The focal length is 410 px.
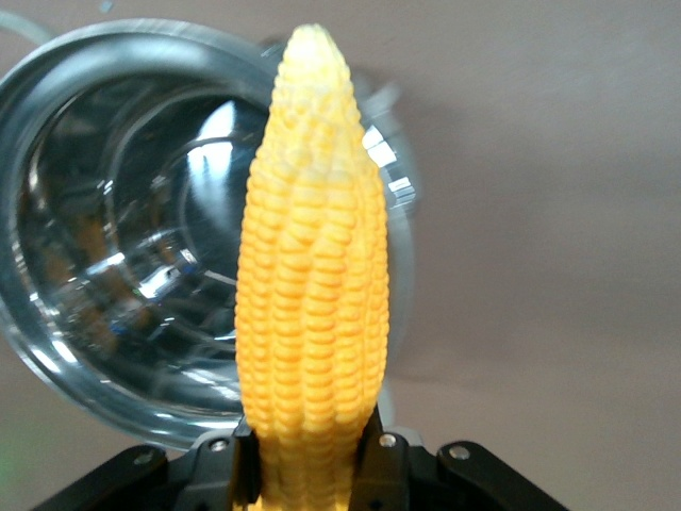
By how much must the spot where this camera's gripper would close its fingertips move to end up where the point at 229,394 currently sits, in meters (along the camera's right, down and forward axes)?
(-0.062, 0.028, 0.098)

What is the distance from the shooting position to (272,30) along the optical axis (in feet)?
0.920

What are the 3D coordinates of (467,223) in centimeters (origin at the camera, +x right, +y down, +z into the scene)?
(9.3, -2.6, 30.8)

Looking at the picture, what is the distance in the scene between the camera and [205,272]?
314 mm

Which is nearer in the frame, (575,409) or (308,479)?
(308,479)

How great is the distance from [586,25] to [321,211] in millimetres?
259

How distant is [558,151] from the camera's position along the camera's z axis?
0.284m

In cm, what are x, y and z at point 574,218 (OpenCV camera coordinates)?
(16.8, -2.8, 29.7)

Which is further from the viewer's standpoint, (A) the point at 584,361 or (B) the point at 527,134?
(A) the point at 584,361

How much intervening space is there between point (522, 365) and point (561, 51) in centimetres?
23.6

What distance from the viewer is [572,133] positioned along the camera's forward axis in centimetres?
27.9

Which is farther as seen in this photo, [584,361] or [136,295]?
[584,361]

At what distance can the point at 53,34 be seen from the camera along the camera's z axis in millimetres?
300

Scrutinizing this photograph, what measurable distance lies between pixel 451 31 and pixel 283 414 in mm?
260

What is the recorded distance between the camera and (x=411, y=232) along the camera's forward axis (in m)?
0.314

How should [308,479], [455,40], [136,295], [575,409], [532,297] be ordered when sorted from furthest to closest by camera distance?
[575,409]
[532,297]
[136,295]
[455,40]
[308,479]

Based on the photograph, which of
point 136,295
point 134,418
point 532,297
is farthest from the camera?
point 532,297

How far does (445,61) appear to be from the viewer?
274 millimetres

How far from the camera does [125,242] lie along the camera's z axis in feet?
0.961

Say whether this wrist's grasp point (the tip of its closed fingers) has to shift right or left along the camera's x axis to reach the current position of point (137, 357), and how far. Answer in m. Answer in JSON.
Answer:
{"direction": "left", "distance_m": 0.126}

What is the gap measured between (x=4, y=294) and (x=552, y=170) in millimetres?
354

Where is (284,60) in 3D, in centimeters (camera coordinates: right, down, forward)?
(-1.5, -5.0, 10.4)

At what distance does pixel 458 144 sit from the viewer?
0.952ft

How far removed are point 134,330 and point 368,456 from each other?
0.763 feet

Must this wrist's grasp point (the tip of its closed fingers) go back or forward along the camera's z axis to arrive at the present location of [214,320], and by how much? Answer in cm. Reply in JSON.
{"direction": "forward", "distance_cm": 14.6}

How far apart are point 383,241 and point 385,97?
0.670 ft

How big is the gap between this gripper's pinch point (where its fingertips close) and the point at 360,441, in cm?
4.3
